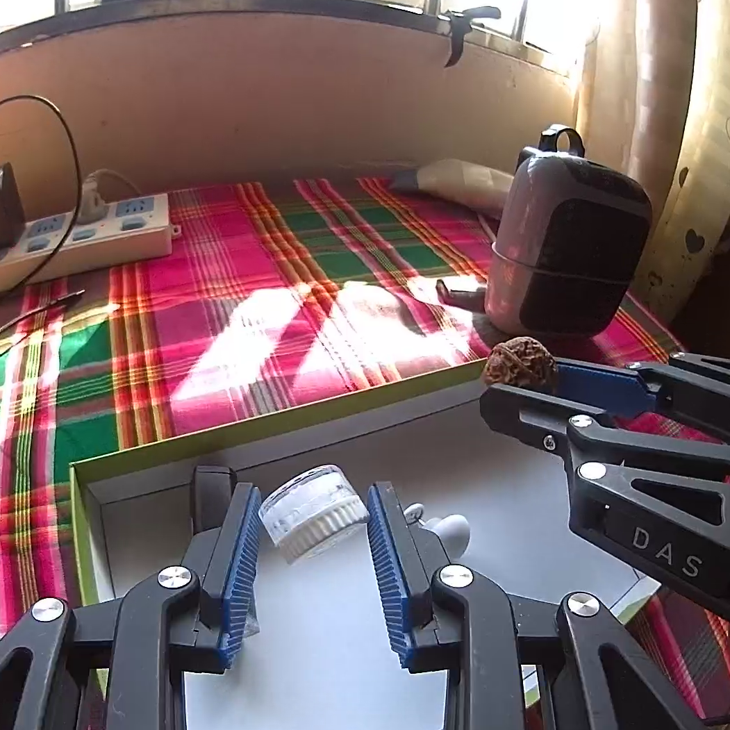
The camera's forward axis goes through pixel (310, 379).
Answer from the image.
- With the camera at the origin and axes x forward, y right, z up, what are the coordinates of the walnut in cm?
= 14.8, 7.8, 0.8
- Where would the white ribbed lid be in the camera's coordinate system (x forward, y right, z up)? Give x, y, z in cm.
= 10.3, 0.0, -3.3
